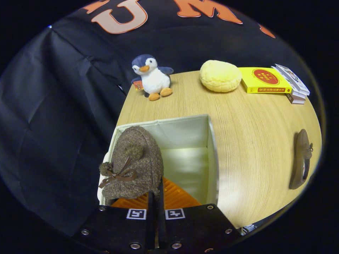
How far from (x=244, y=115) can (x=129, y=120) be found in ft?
1.51

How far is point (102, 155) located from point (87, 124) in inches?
11.35

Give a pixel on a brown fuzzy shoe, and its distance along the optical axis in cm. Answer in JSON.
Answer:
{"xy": [134, 164], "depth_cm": 12.0}

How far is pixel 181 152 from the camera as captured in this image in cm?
30.1

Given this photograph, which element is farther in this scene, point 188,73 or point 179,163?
point 188,73

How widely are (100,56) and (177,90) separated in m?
0.61

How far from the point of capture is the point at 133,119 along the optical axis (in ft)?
1.57

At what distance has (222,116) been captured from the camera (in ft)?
1.23

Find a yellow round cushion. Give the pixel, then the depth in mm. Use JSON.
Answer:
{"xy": [220, 75], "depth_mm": 346}

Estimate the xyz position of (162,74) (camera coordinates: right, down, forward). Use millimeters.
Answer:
(-23, -249, 438)

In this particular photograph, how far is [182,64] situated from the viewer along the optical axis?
596 millimetres

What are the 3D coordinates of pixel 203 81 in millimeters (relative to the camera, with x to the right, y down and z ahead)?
(136, -203, 407)

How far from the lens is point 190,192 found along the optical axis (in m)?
0.25

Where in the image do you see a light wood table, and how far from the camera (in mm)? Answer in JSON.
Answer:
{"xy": [252, 141], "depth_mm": 296}

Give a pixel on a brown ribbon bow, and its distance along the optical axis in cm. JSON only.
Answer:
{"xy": [117, 175], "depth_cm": 10.9}

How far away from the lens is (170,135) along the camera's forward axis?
0.25m

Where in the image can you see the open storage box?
[213, 155]

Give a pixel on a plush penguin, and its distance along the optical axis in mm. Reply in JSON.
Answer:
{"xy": [152, 78], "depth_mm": 431}

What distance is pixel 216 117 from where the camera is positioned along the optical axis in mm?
380

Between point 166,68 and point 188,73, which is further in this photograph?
point 188,73

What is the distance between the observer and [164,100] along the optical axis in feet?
1.62

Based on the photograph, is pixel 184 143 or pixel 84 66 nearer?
pixel 184 143

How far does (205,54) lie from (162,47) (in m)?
0.24
